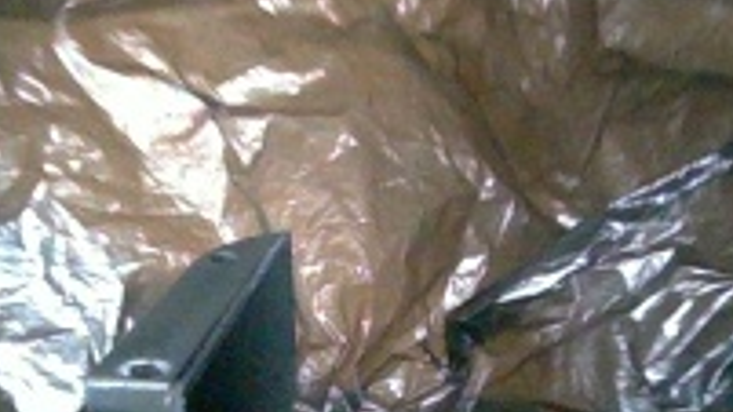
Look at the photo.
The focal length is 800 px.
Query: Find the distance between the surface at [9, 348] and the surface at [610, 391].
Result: ~13.2 cm
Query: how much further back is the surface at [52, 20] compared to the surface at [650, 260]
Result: ~3.2 cm
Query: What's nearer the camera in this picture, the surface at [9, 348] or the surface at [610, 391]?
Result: the surface at [610, 391]
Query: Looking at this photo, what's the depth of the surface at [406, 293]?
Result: ~17.0 cm
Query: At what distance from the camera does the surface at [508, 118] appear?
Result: ~16.8 cm
